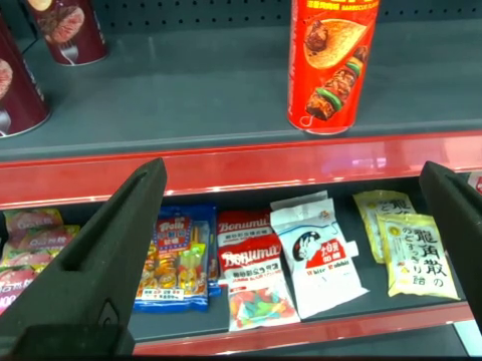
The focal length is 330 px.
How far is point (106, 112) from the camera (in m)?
0.327
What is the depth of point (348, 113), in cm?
28.4
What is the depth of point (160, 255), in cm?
64.3
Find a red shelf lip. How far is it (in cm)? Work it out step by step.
Position in the image: (251, 165)
Endpoints: (269, 144), (272, 186)
Size in the image = sqrt((272 - 269)**2 + (186 - 144)**2) = 42 px
True size ~ 3.9 cm
Depth = focal length * true size / size in the image = 330 * 3.9 / 42 = 30.6 cm
